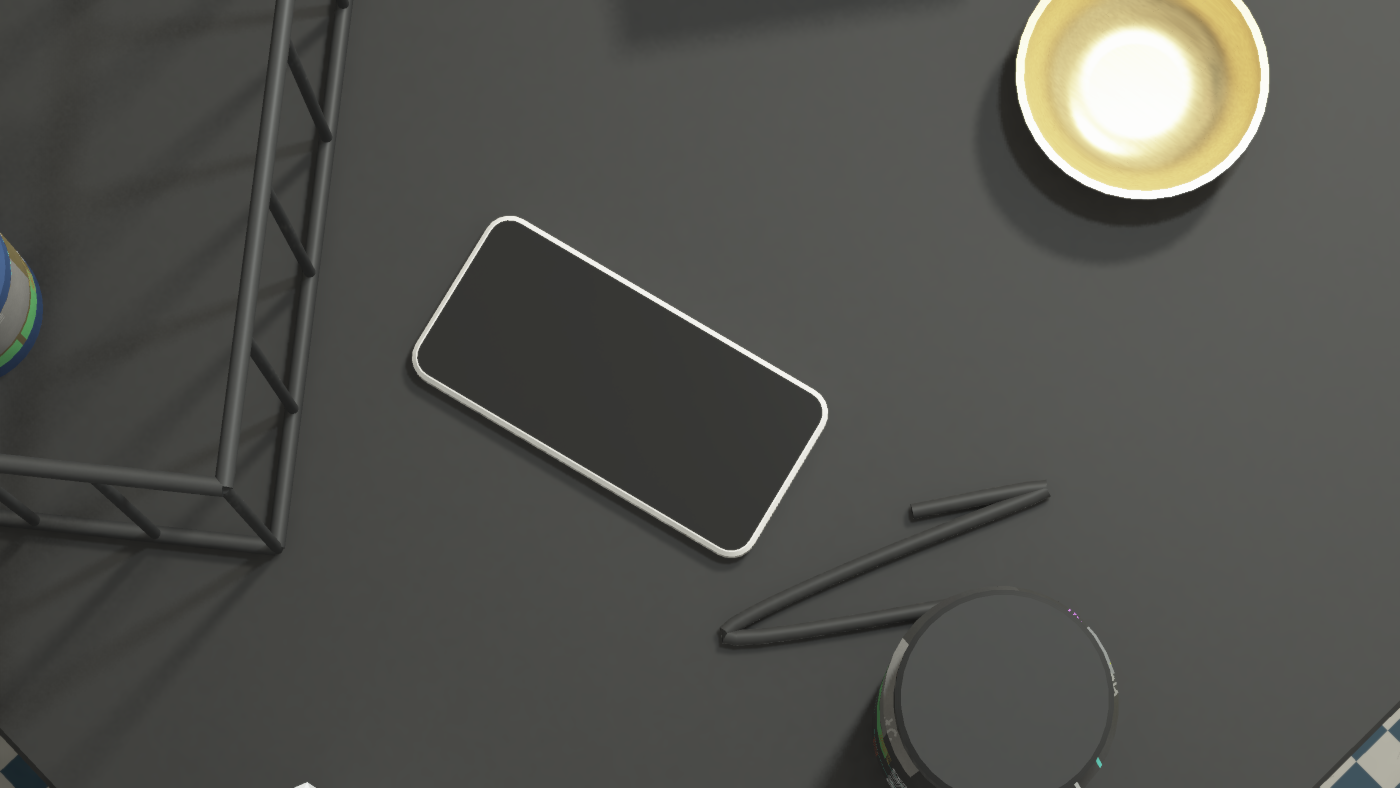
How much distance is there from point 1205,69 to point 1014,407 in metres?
0.148

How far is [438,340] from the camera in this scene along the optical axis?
1558mm

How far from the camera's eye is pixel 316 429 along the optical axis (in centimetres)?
156.1

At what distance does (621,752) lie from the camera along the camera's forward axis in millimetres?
1542

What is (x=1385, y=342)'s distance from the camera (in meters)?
1.564

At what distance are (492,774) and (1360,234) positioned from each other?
1.257 ft

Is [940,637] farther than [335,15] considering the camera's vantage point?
No

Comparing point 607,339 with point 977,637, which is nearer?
point 977,637

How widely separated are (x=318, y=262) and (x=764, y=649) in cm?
22.1

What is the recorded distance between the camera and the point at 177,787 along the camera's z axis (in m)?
1.540

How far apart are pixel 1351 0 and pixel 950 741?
1.178 ft

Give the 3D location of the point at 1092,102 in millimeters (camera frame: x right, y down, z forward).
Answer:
(148, -110, 1575)

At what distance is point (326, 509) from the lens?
1.556 metres

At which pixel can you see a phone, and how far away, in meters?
(620, 386), 1.555 meters

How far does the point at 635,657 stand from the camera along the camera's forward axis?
1.547 m

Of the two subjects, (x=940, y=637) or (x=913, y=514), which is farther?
(x=913, y=514)

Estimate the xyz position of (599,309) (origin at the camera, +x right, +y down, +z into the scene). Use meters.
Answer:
(-0.038, -0.032, 1.559)

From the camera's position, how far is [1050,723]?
1408mm
